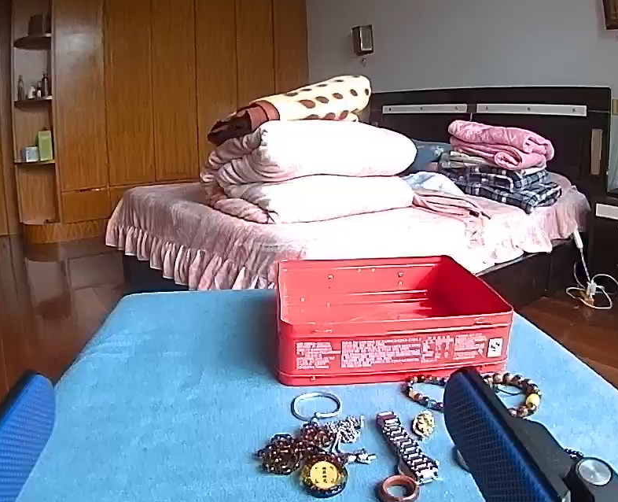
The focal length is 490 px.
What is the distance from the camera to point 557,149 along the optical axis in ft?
8.15

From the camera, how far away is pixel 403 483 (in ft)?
1.04

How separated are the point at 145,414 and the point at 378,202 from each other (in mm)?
1352

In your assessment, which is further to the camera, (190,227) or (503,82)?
(503,82)

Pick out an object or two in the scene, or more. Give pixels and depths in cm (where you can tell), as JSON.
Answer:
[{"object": "red ring", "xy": [397, 490]}, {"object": "link watch", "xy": [405, 447], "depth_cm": 35.0}, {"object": "open red tin box", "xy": [395, 321]}, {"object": "silver ring", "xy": [314, 404]}, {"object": "blue cloth", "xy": [171, 485], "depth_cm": 31.3}, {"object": "round yellow pendant", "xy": [322, 477], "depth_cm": 32.1}]

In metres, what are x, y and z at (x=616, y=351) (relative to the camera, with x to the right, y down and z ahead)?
(1.162, 0.378, 1.514)

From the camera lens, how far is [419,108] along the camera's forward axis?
3.27 meters

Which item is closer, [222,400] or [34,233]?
[222,400]

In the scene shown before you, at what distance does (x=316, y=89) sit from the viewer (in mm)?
1554

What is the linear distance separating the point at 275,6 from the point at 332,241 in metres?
3.35

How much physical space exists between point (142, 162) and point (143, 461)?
3448 mm

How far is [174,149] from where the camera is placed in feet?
11.87

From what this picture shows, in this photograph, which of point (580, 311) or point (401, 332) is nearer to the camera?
point (401, 332)

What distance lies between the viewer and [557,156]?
8.165 feet

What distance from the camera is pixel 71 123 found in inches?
122.15

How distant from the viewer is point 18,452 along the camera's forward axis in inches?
3.19

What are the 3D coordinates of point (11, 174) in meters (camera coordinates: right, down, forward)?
(-2.362, -0.605, 3.296)

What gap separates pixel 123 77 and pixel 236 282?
8.419ft
